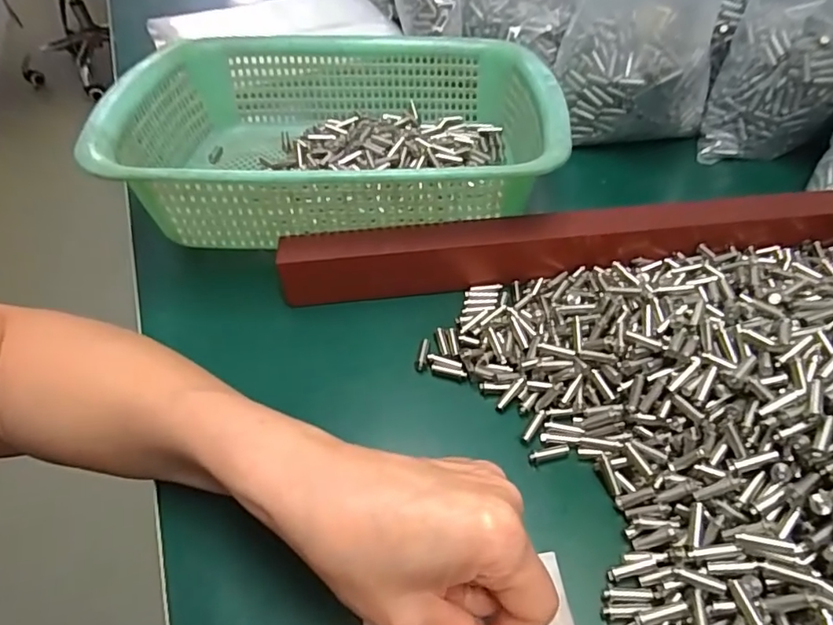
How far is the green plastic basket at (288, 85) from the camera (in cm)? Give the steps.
Endpoints: (76, 140), (571, 140)
Physical span ≈ 36.4 cm
Span in the image = 571 - 76 = 495 px
Focal length ≈ 540 px
Depth = focal length × physical span / span in the image = 540 × 36.4 / 495 = 39.7 cm
